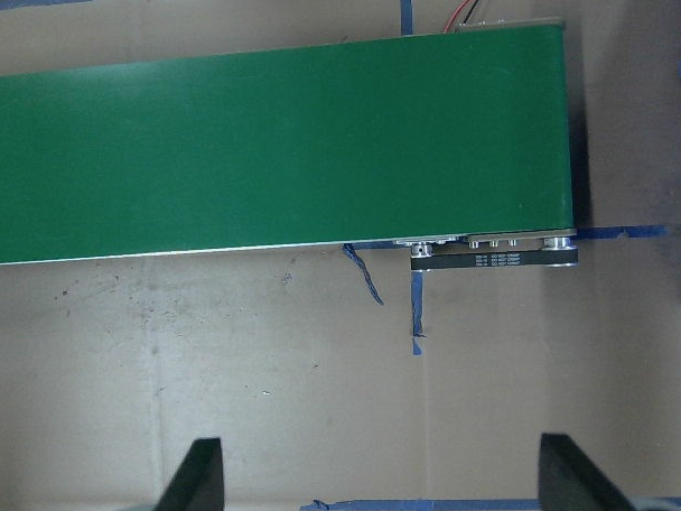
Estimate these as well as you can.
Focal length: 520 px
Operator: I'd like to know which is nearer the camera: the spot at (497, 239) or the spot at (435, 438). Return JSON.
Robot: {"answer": "spot at (497, 239)"}
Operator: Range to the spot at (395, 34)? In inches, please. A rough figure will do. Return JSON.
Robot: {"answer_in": 18}
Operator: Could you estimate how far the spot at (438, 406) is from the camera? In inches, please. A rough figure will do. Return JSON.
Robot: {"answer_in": 18}
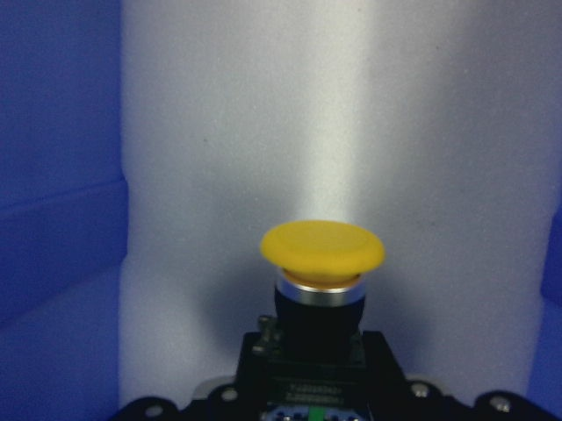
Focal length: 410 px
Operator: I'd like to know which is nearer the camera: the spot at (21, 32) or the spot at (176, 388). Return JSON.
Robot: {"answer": "spot at (21, 32)"}
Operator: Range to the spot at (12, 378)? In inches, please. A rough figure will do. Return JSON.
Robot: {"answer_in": 5}
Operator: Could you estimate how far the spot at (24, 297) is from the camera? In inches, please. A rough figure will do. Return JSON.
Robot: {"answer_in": 5}
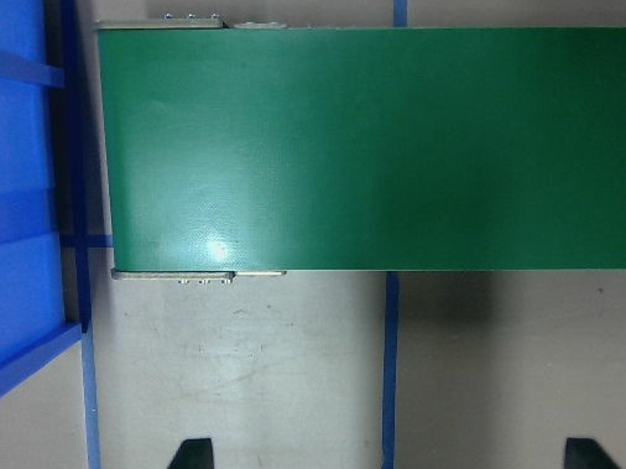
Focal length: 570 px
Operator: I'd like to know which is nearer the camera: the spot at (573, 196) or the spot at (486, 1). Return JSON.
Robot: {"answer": "spot at (573, 196)"}
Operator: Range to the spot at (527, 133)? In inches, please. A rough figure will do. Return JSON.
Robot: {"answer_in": 14}
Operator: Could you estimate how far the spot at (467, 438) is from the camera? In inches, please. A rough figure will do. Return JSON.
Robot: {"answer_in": 18}
